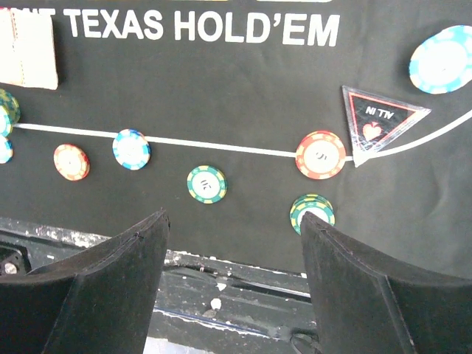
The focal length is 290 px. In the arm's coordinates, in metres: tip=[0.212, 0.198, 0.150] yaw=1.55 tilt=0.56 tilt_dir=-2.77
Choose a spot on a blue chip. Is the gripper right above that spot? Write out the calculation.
Blue chip: at (441, 62)
Where the gripper would land: (268, 152)
Gap right in the image ≈ 0.121 m
Gap up in the image ≈ 0.080 m
Image right, in the arm's axes = (cos(yaw), sin(yaw)) = (cos(1.55), sin(1.55)) = (0.021, 1.000)
Image up, in the arm's axes = (-sin(yaw), cos(yaw)) = (-1.000, 0.021)
Move = gap right · image right + gap up · image up = 0.121 · (0.021, 1.000) + 0.080 · (-1.000, 0.021) = (-0.077, 0.123) m
Goal = tip + move = (0.212, 0.198) + (-0.077, 0.123) = (0.135, 0.321) m
Length of the move = √((-0.077)² + 0.123²) = 0.145 m
Lined up (within 0.02 m)? 0.145 ≥ 0.02, so no
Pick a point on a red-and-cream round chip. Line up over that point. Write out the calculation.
Red-and-cream round chip: at (71, 160)
Where the gripper would land: (268, 152)
Gap right in the image ≈ -0.215 m
Gap up in the image ≈ -0.018 m
Image right, in the arm's axes = (cos(yaw), sin(yaw)) = (cos(1.55), sin(1.55)) = (0.021, 1.000)
Image up, in the arm's axes = (-sin(yaw), cos(yaw)) = (-1.000, 0.021)
Move = gap right · image right + gap up · image up = -0.215 · (0.021, 1.000) + (-0.018) · (-1.000, 0.021) = (0.013, -0.215) m
Goal = tip + move = (0.212, 0.198) + (0.013, -0.215) = (0.225, -0.017) m
Length of the move = √(0.013² + (-0.215)²) = 0.215 m
Lined up before the move (within 0.02 m)? 0.215 ≥ 0.02, so no
